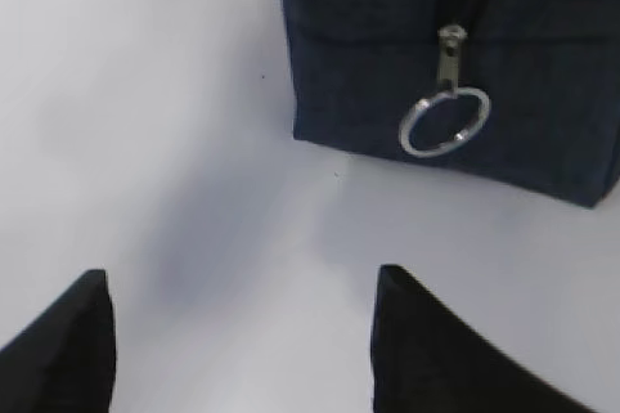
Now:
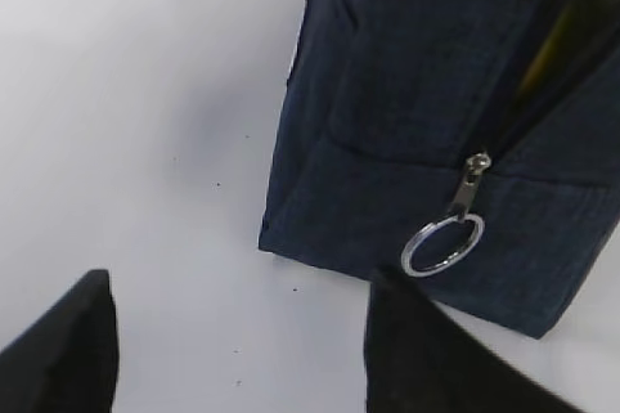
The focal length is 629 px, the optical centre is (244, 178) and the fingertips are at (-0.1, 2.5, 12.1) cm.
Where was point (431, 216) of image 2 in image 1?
[421, 93]
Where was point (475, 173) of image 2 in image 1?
[450, 45]
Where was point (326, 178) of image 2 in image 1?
[308, 72]
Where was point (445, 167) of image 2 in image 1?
[419, 43]
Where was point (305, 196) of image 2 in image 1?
[303, 86]
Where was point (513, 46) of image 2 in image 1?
out of view
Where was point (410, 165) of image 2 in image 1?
[381, 47]
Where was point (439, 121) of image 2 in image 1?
out of view
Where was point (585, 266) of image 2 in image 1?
out of view
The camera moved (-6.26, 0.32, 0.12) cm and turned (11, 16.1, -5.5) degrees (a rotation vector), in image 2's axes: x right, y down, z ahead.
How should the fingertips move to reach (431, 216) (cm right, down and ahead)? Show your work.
Same point in image 1: (421, 93)
Lens distortion: small
With the camera's turn undone = (421, 93) rotated by (-11, -16.1, 5.5) degrees = (240, 224)
Disparity in x = 240 - 431 = -191 px
Pixels from centre = 240 - 244 = -4 px
Depth = (focal length * move right - pixels from centre * move ahead) / disparity = (629 * (-6.26) - (-4) * 0.12) / (-191) = (-3937.54 - (-0.48)) / (-191) = -3937.06 / (-191) = 20.6 cm
Right of the camera = (x - centre x) * depth / focal length = (431 - 244) * 20.6 / 629 = 6.1 cm
Down from the camera = (y - centre y) * depth / focal length = (216 - 178) * 20.6 / 629 = 1.2 cm
Offset = (right, down, depth) - fingertips = (6.1, 1.2, 20.6) - (-0.1, 2.5, 12.1) = (6.2, -1.3, 8.5) cm
Would closing now pinch that exact spot? no
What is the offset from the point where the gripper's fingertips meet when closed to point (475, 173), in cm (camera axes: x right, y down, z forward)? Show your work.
Same point in image 1: (450, 45)
Lens distortion: small
With the camera's turn undone = (450, 45) rotated by (-11, -16.1, 5.5) degrees = (269, 182)
Disparity in x = 269 - 475 = -206 px
Pixels from centre = 269 - 244 = 25 px
Depth = (focal length * move right - pixels from centre * move ahead) / disparity = (629 * (-6.26) - 25 * 0.12) / (-206) = (-3937.54 - 3) / (-206) = -3940.54 / (-206) = 19.1 cm
Right of the camera = (x - centre x) * depth / focal length = (475 - 244) * 19.1 / 629 = 7.0 cm
Down from the camera = (y - centre y) * depth / focal length = (173 - 178) * 19.1 / 629 = -0.2 cm
Offset = (right, down, depth) - fingertips = (7.0, -0.2, 19.1) - (-0.1, 2.5, 12.1) = (7.1, -2.7, 7.0) cm
Would closing now pinch that exact spot? no
